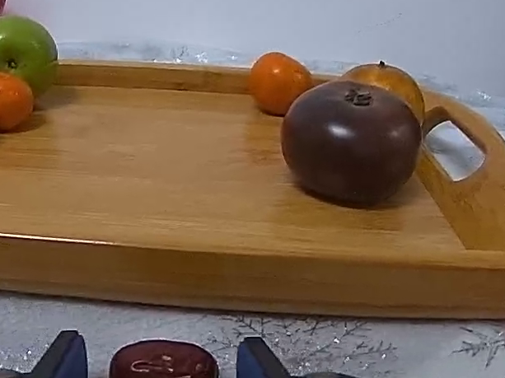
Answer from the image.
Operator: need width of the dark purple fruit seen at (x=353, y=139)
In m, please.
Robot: 0.062 m
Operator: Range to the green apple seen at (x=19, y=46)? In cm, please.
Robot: 35.4 cm
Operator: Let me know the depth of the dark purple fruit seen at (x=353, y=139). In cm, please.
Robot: 25.0 cm
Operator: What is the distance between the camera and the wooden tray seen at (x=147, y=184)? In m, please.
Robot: 0.282 m
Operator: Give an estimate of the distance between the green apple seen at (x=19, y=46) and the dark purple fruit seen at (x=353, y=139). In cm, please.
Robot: 20.7 cm
